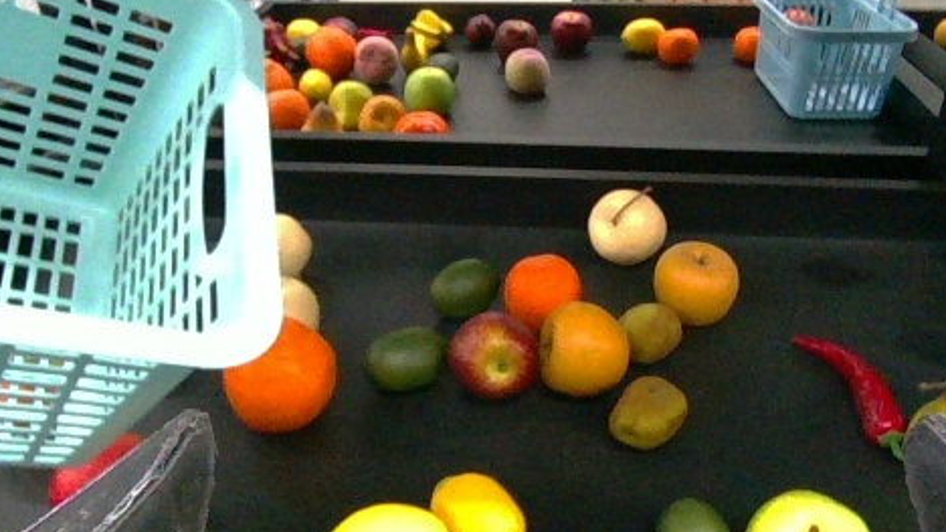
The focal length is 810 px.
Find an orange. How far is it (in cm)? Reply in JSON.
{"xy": [277, 393], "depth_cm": 66.5}
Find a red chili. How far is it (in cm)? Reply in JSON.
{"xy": [876, 403], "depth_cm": 69.1}
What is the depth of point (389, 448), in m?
0.70
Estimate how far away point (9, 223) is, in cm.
56.0
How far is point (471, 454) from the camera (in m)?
0.69
